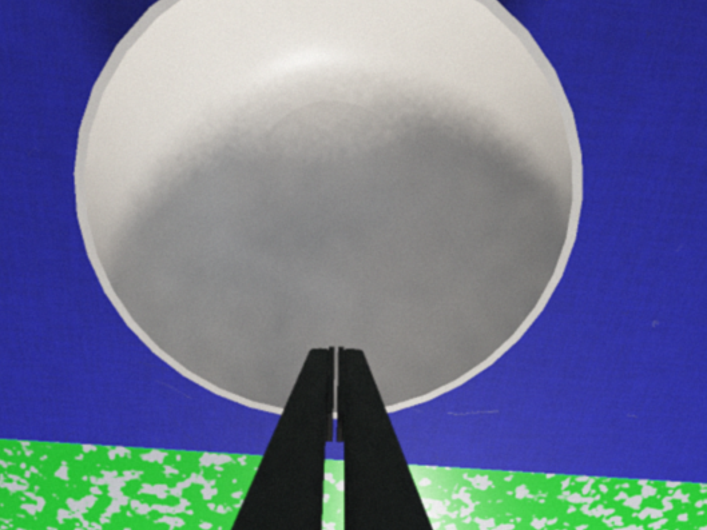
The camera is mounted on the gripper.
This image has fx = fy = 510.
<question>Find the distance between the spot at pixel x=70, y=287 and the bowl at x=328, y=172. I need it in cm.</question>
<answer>13.4</answer>
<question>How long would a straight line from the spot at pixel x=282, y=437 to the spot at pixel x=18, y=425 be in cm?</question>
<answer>25.9</answer>
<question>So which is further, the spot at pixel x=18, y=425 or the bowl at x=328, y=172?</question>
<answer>spot at pixel x=18, y=425</answer>
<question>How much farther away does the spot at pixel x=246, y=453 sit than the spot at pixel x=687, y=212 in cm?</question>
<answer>5.6</answer>
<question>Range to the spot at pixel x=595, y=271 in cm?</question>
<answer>24.2</answer>
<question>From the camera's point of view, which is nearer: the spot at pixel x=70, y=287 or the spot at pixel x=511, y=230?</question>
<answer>spot at pixel x=511, y=230</answer>
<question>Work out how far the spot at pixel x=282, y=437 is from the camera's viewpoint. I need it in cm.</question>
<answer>8.4</answer>
